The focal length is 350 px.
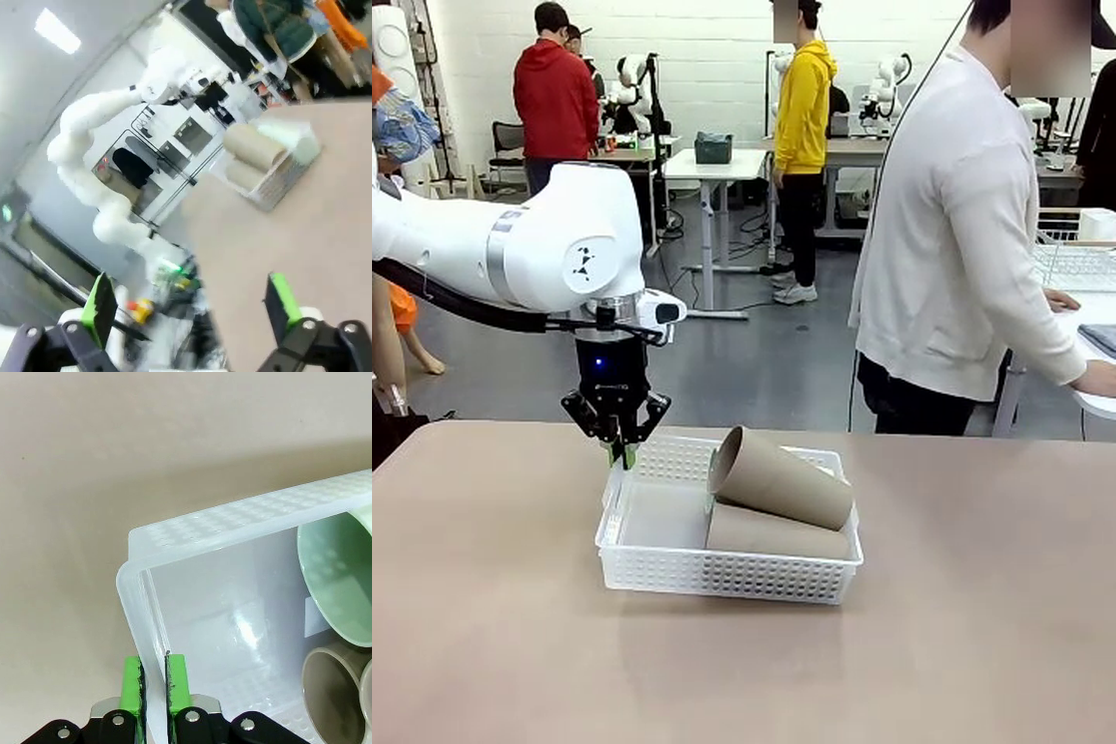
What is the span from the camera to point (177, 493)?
0.22 meters

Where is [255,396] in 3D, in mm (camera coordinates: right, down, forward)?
(47, -104, 208)

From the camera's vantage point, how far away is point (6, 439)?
195mm

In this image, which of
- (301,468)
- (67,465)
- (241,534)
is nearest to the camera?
(241,534)

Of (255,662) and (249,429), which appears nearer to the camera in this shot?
(249,429)

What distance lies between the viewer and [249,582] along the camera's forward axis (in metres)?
0.24

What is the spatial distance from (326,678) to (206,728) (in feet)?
0.61

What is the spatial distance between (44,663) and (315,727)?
21.9cm

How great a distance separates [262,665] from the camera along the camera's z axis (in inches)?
10.59

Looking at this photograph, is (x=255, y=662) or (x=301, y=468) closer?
(x=301, y=468)

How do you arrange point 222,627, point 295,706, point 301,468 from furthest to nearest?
point 295,706 > point 222,627 > point 301,468

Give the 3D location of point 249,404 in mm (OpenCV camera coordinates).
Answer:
(43, -99, 209)

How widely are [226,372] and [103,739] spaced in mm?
209

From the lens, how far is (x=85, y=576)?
9.25 inches

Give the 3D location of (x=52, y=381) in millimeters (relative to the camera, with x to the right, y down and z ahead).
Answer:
(-79, -111, 187)

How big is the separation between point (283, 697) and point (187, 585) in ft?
0.47

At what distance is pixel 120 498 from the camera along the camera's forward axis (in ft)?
0.72

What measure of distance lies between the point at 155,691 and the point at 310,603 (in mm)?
153

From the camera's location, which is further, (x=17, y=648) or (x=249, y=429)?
(x=17, y=648)

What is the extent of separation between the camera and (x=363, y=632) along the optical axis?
0.19 m

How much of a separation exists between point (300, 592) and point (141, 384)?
0.582ft

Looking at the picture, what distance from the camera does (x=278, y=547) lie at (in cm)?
22.9

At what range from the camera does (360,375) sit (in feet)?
0.69
